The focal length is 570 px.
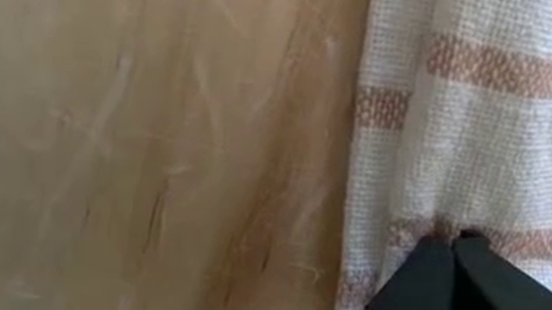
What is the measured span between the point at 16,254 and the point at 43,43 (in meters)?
0.033

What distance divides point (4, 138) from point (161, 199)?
0.078 feet

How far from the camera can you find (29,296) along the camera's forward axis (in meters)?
0.097

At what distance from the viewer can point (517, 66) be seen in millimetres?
97

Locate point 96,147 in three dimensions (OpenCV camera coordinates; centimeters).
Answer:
(-2.7, -0.1, 9.3)

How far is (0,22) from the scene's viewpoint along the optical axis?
0.287 feet

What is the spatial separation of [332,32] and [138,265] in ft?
0.164

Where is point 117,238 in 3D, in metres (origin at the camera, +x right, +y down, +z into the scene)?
(-0.025, 0.014, 0.097)

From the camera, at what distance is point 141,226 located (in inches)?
3.83

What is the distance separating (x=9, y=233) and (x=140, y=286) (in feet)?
0.069

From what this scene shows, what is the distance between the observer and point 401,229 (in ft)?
0.326

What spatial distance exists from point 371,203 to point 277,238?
0.018 m

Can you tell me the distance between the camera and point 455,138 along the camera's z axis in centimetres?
9.7

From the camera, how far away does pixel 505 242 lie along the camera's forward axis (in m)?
0.101

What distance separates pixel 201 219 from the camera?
9.8 cm

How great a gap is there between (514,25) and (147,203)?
7.0 centimetres

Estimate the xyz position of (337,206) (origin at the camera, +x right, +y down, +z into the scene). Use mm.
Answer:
(11, 9, 100)

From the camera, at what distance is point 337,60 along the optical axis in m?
0.096
